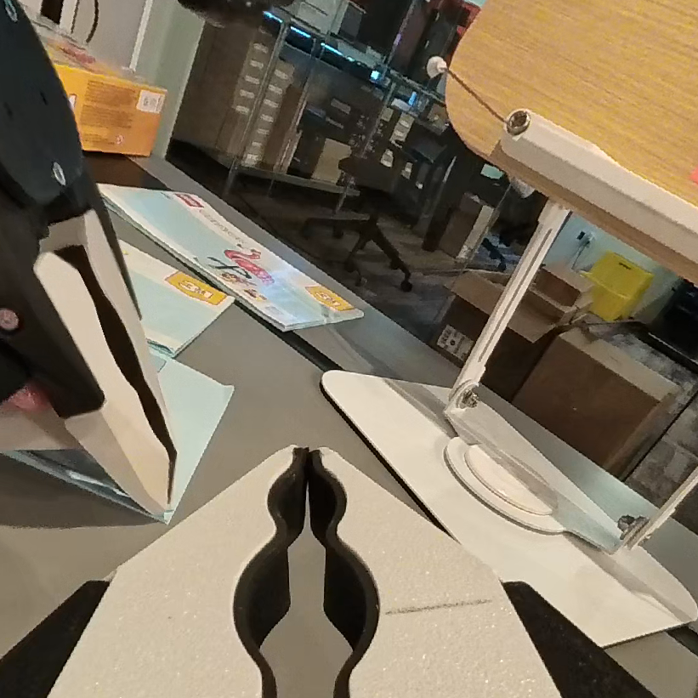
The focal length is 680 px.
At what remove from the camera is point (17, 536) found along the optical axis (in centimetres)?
20.3

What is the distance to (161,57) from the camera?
3.748 metres

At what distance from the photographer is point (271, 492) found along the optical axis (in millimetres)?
114

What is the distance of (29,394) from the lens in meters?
0.199
